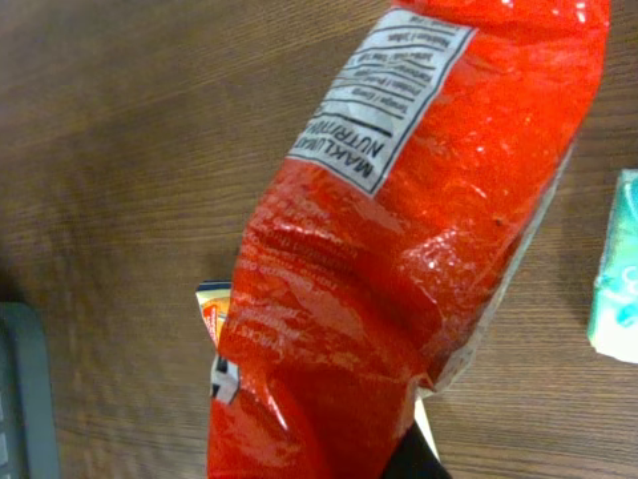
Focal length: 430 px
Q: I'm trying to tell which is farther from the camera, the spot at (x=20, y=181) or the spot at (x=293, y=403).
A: spot at (x=20, y=181)
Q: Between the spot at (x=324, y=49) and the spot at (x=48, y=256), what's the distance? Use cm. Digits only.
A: 32.8
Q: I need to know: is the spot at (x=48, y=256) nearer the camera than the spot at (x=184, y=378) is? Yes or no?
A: No.
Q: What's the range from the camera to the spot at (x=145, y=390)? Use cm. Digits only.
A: 35.9
